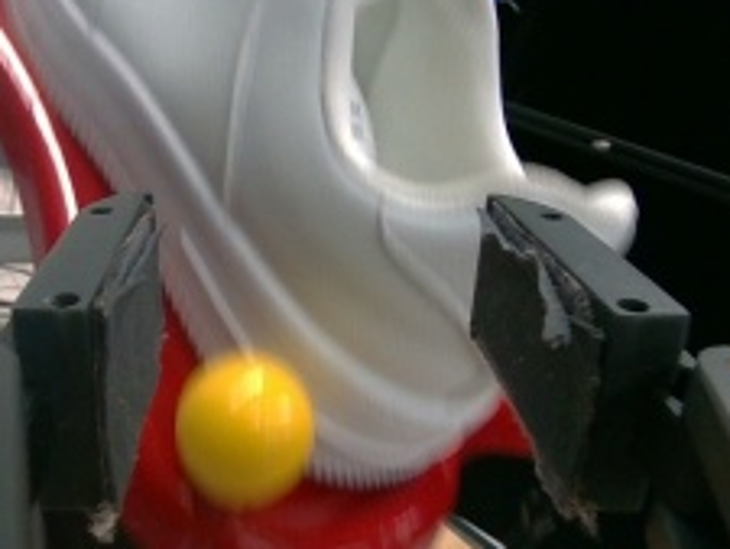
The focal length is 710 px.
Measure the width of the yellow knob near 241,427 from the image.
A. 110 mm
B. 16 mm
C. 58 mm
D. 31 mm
D. 31 mm
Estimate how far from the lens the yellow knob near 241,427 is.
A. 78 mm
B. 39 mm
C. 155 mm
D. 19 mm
C. 155 mm
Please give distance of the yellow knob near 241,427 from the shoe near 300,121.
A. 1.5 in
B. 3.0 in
B. 3.0 in
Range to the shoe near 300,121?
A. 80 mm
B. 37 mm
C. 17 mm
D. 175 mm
D. 175 mm
